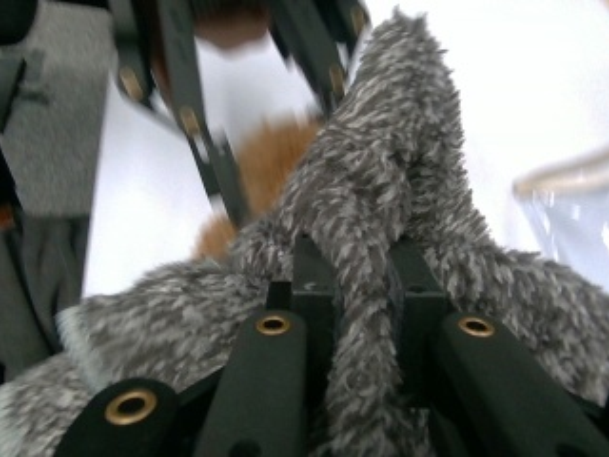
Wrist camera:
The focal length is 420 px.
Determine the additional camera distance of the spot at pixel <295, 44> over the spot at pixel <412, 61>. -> Close to 0.053 metres.
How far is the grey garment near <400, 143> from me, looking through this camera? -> Around 0.094 metres.
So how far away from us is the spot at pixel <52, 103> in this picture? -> 1.169 metres from the camera.
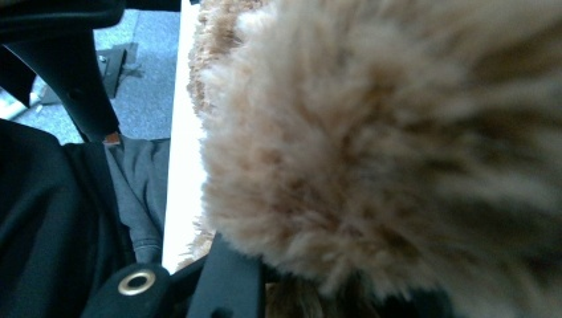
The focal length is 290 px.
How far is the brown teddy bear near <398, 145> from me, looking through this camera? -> Around 0.053 metres.
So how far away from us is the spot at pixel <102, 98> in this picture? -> 0.453 metres from the camera.
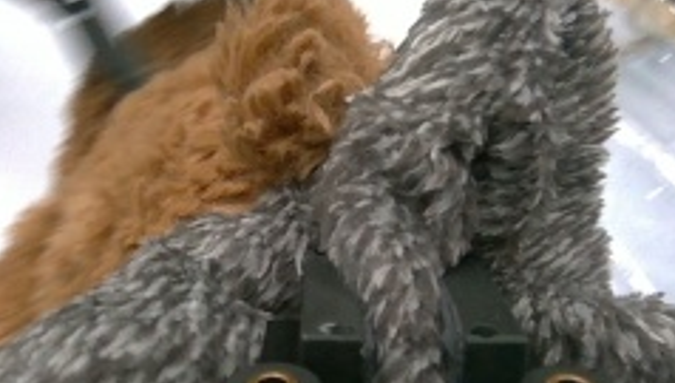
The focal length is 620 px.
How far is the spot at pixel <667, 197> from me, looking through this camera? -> Around 0.343 metres.
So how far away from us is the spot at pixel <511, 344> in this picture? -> 0.073 metres from the camera.
